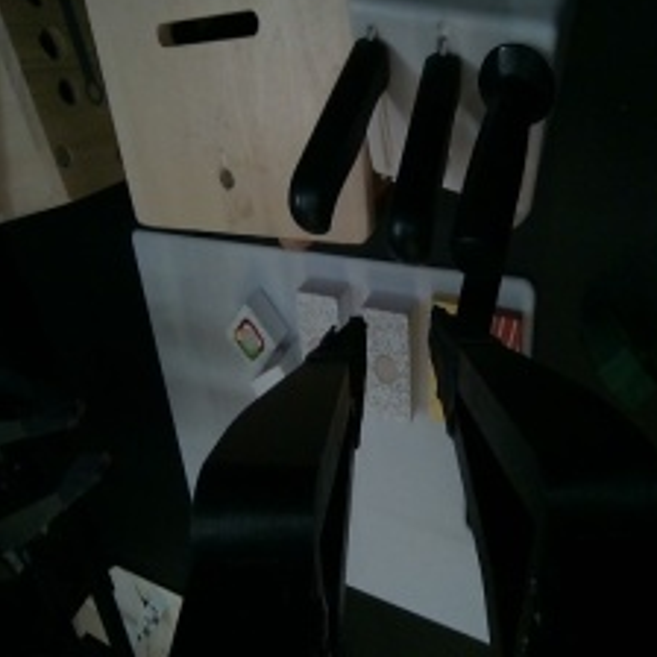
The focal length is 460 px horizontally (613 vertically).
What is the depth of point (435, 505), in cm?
38.8
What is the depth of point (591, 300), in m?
0.287
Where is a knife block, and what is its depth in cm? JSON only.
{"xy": [441, 130], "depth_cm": 13.5}
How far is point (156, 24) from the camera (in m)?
0.213
